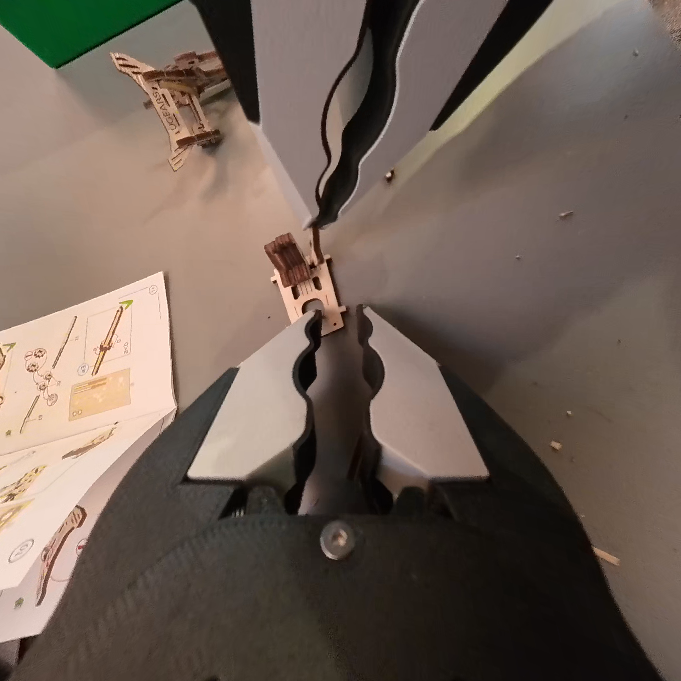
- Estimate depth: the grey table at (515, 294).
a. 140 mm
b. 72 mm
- a.
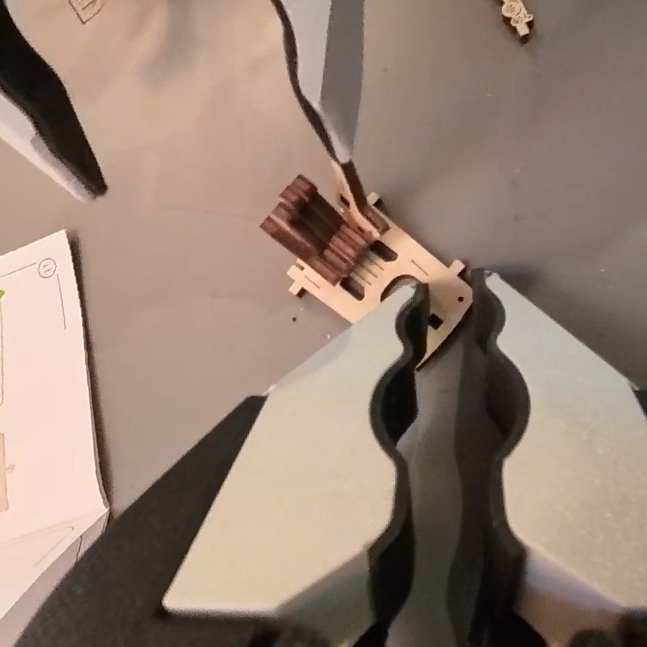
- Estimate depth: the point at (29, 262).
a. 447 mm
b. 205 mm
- b.
